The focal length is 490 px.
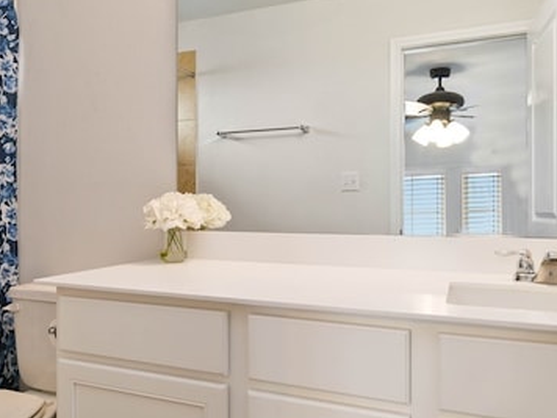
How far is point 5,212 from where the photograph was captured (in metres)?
1.98

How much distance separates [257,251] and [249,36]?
2.38 ft

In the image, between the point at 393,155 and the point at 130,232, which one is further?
the point at 130,232

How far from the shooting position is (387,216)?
1.48 metres

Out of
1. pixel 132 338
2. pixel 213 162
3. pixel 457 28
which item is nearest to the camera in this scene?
pixel 132 338

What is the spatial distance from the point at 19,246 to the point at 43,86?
678 mm

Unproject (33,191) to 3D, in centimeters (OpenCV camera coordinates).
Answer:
(-103, -7, 200)

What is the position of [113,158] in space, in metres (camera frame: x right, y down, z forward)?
(-0.64, -0.19, 1.86)

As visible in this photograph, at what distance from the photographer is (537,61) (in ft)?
4.40

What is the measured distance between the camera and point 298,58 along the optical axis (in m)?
1.60

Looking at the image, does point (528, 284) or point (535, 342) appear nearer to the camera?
point (535, 342)

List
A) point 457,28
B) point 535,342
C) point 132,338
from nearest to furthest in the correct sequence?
point 535,342 → point 132,338 → point 457,28

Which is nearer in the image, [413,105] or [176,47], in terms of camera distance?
[413,105]

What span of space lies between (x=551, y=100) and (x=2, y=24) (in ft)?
6.63

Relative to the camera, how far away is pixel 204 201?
5.23ft

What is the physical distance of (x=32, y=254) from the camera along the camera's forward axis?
1994 mm

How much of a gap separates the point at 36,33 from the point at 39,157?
514 millimetres

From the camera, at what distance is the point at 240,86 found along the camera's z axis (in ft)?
5.50

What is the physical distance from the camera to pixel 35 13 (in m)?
2.01

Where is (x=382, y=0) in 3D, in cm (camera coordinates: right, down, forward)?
(31, -63, 151)

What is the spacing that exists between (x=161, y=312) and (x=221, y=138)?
29.8 inches

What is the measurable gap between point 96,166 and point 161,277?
80cm

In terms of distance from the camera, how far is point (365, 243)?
59.1 inches
